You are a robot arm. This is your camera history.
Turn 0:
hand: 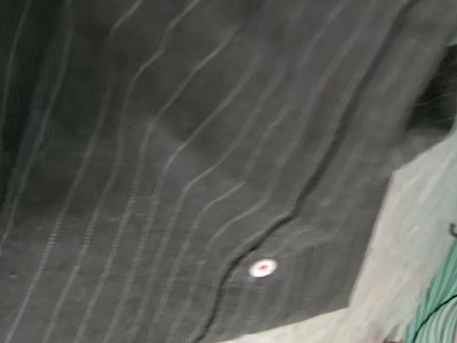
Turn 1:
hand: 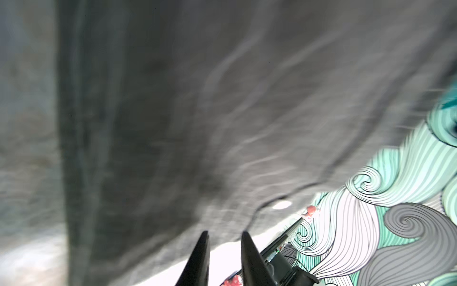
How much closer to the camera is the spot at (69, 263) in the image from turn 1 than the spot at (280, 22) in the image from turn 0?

37 mm

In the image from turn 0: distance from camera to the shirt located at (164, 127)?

About 115 mm

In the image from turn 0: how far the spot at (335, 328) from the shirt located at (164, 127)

About 356 mm

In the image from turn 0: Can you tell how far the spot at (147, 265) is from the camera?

About 142 mm

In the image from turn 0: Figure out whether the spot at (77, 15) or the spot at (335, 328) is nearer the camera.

The spot at (77, 15)

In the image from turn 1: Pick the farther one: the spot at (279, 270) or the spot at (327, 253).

The spot at (327, 253)

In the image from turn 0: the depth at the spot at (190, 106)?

About 113 mm

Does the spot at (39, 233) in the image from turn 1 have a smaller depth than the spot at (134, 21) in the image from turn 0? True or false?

True

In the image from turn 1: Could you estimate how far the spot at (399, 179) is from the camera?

About 519 mm

